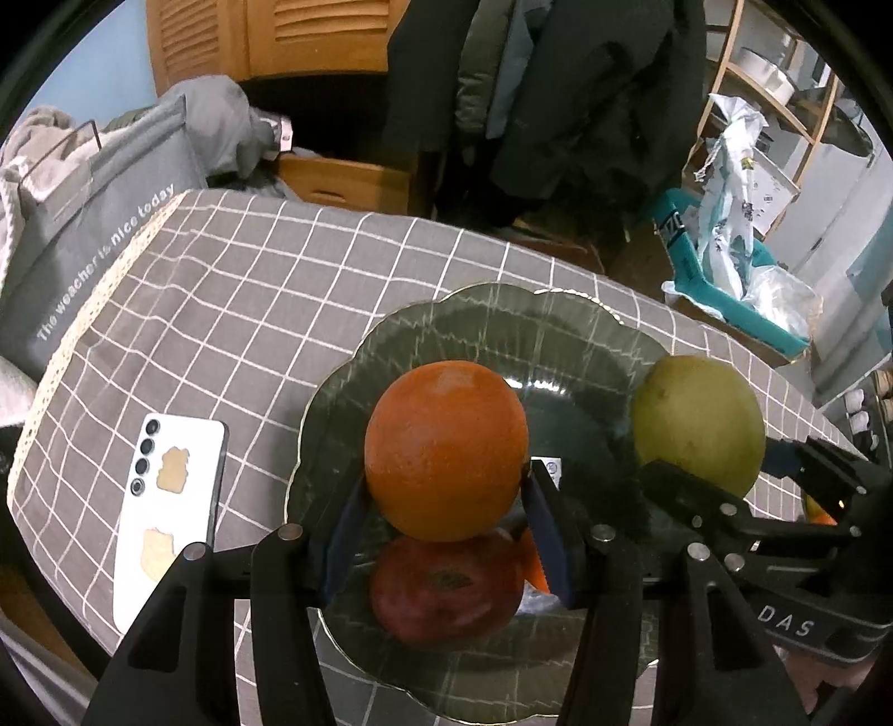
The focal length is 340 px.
The large orange @ (x=447, y=429) — how wide is it in reality? Measure in cm. 5 centimeters.
Order the red apple and the small orange @ (x=531, y=568) by distance to the camera: which is closest? The red apple.
Estimate the real-world distance between the yellow fruit @ (x=696, y=409) and the red apple @ (x=432, y=593). Measure in cm. 13 centimeters.
